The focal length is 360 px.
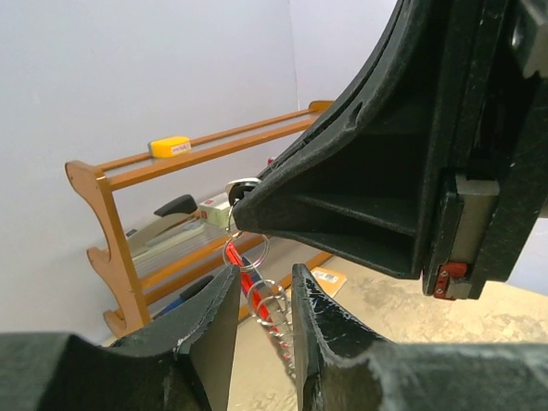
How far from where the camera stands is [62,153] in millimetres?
547

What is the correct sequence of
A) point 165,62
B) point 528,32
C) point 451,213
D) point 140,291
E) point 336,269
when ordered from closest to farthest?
point 528,32, point 451,213, point 140,291, point 165,62, point 336,269

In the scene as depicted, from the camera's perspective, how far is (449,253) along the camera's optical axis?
107mm

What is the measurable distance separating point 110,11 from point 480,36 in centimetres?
61.9

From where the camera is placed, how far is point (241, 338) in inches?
22.25

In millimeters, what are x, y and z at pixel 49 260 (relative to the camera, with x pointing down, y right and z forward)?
(84, -344, 557)

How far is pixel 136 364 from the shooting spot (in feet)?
0.14

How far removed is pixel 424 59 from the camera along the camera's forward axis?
86 mm

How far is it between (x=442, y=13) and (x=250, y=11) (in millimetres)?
744

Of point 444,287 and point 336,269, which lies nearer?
point 444,287

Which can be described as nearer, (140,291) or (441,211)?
(441,211)

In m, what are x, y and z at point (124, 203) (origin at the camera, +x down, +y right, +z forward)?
(-0.003, -0.252, 0.616)

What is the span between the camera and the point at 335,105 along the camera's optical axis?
13.1 cm

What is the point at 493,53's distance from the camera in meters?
0.07

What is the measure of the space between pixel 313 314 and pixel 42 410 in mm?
71

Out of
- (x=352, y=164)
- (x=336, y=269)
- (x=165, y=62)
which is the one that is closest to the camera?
(x=352, y=164)

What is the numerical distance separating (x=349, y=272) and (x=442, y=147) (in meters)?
0.63

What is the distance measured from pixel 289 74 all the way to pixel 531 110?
81.4 centimetres

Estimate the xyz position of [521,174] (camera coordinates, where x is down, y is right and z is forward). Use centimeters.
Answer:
(-0.7, 5.7, 8.1)

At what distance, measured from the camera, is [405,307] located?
58.5 cm

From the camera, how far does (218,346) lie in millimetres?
94

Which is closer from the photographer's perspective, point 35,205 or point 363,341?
point 363,341

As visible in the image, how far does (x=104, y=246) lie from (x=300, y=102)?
52.8 centimetres
